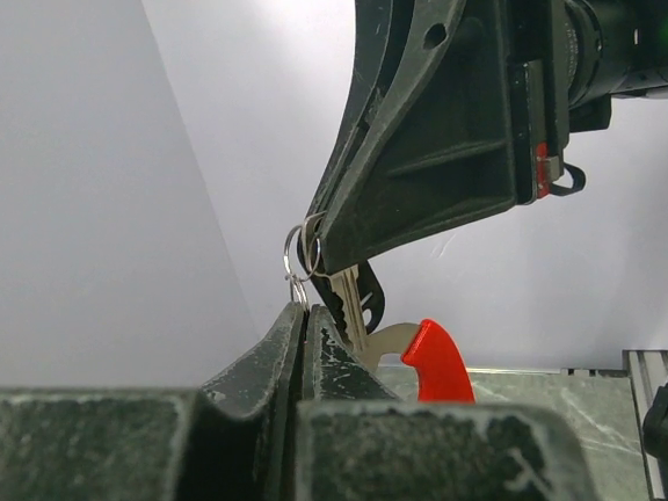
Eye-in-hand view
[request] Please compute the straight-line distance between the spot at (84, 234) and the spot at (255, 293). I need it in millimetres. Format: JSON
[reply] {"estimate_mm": 377}
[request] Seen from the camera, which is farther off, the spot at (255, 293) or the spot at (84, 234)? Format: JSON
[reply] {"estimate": "spot at (255, 293)"}
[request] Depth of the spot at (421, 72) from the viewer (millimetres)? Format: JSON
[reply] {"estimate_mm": 144}
